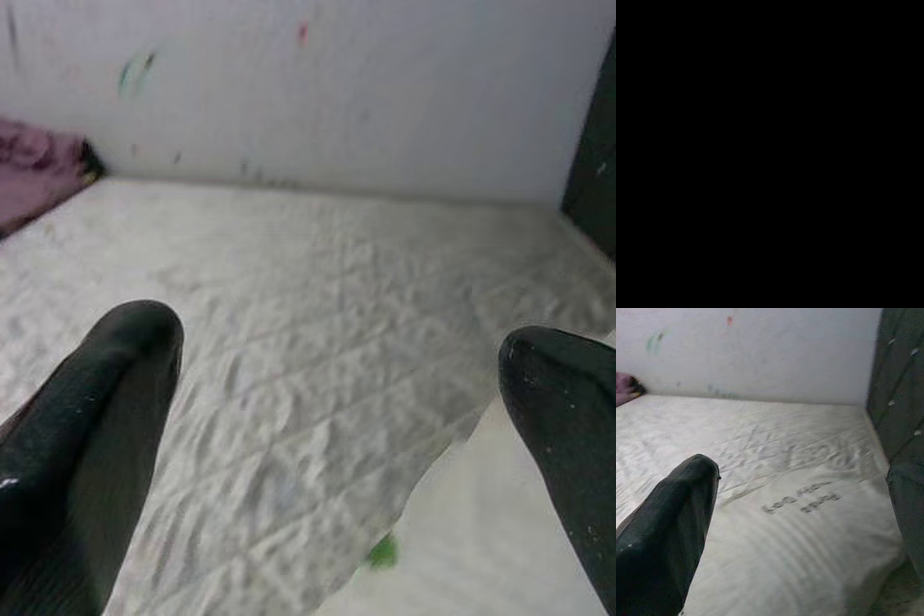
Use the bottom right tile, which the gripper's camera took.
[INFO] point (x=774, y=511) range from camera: 42.9 cm
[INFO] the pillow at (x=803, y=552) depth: 36.6 cm
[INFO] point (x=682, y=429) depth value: 109.1 cm
